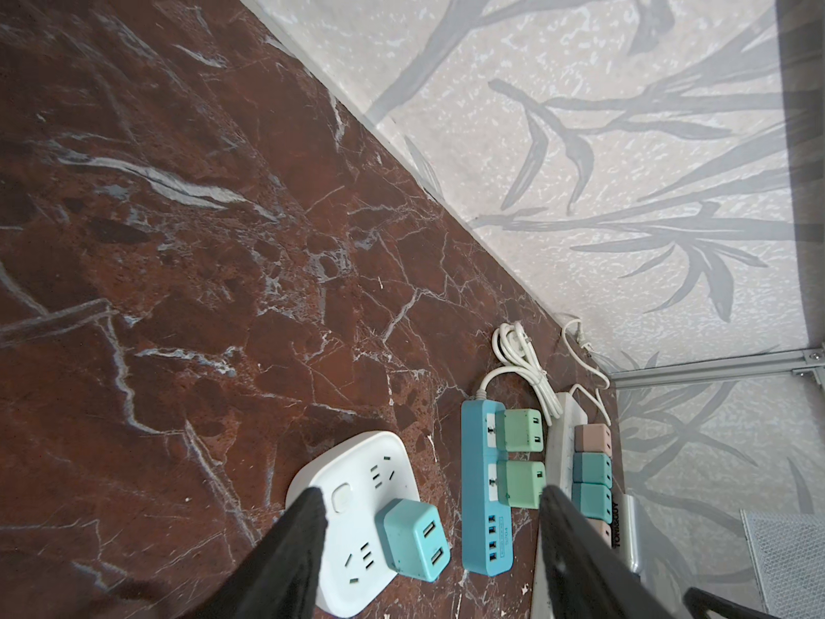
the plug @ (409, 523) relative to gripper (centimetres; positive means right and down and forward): -1, +15, +9
